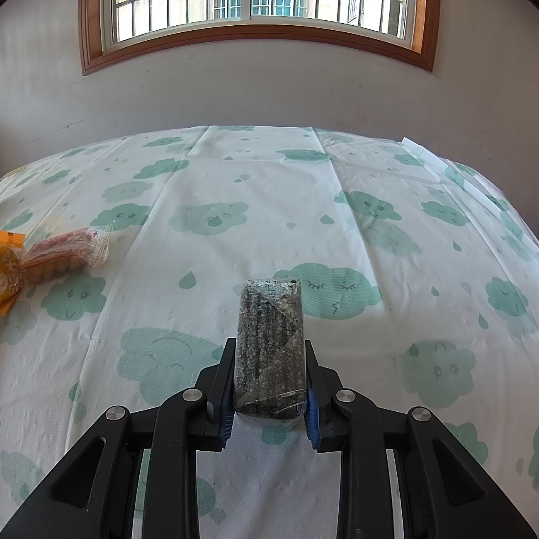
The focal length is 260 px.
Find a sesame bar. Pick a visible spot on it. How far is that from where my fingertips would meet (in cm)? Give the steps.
Where the fingertips would meet: at (269, 351), depth: about 12.9 cm
Sesame bar: at (270, 344), depth: about 9.3 cm
Forward = object depth - fingertip depth = 9.3 - 12.9 = -3.6 cm
Right of the fingertips: about 0.0 cm
Down from the fingertips: about -1.3 cm
Total distance = sqrt(forward^2 + right^2 + down^2) = sqrt((-3.6)^2 + 0.0^2 + (-1.3)^2) = 3.8 cm
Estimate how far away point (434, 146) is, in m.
0.88
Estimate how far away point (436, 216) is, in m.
0.23
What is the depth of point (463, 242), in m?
0.20
